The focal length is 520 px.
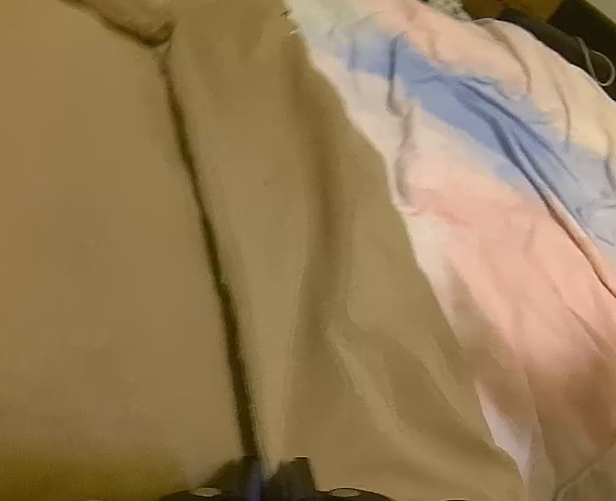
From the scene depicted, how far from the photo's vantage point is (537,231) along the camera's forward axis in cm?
34.6

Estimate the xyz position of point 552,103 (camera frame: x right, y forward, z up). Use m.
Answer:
(0.296, 0.573, 0.190)

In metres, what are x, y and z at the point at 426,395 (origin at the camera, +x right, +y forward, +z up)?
(0.043, 0.179, -0.051)

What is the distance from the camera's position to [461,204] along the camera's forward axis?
1.054ft

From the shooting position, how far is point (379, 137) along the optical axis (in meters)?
0.334

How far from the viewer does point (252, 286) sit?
0.182 m

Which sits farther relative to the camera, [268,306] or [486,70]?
[486,70]

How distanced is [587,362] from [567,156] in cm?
29.0

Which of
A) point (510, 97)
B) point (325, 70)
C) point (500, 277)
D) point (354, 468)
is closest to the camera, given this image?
point (354, 468)

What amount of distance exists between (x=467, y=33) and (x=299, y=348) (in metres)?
0.555

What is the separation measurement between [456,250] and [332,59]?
196 millimetres

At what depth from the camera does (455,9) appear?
1.353 m

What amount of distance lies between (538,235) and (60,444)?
1.062 feet

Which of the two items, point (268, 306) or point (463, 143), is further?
point (463, 143)

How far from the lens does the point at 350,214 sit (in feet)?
0.746

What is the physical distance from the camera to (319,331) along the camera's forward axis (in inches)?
7.14

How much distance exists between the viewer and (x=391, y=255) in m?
0.226

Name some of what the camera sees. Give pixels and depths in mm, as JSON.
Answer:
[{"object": "pastel bedspread", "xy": [516, 224], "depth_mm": 339}]
